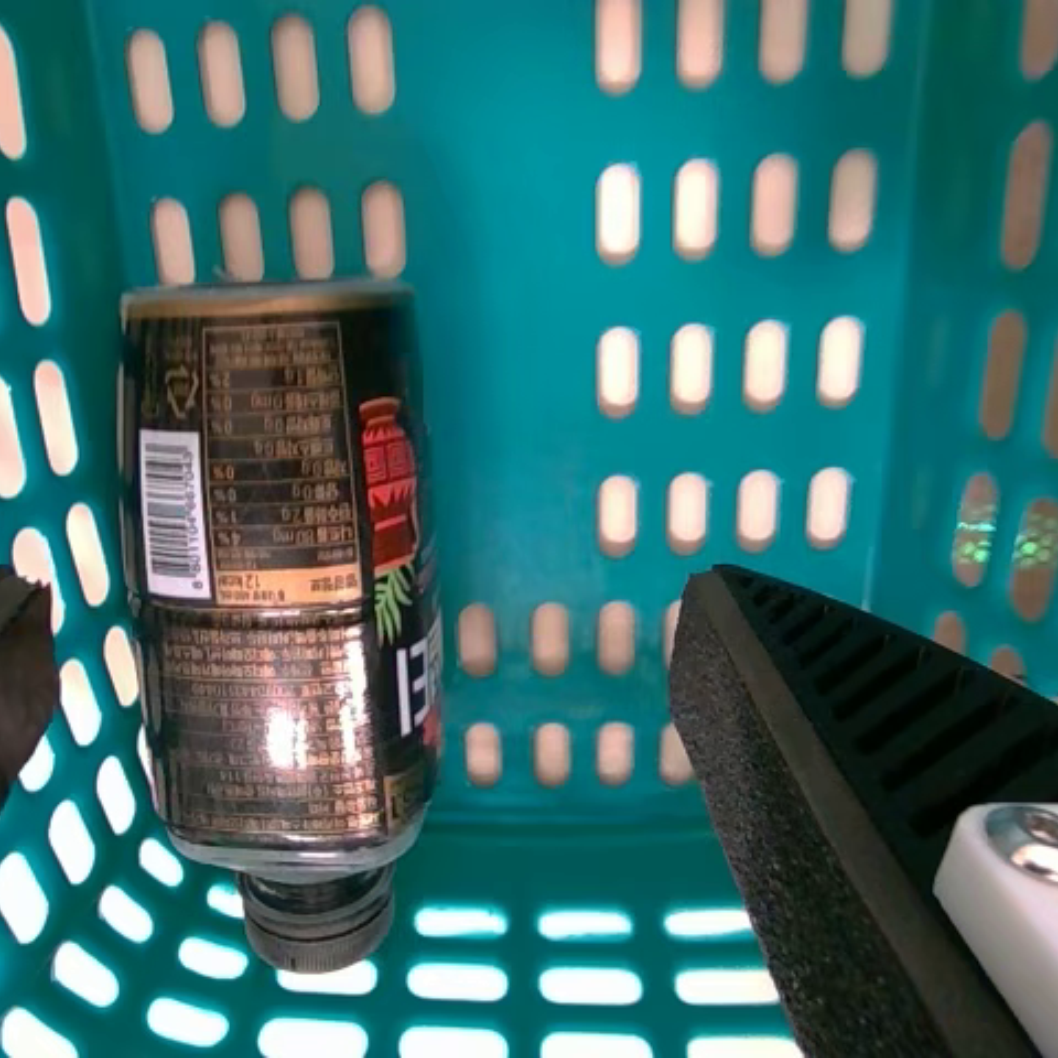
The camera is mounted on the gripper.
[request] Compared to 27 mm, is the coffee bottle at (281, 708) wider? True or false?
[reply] True
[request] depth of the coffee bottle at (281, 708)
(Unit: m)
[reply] 0.175 m
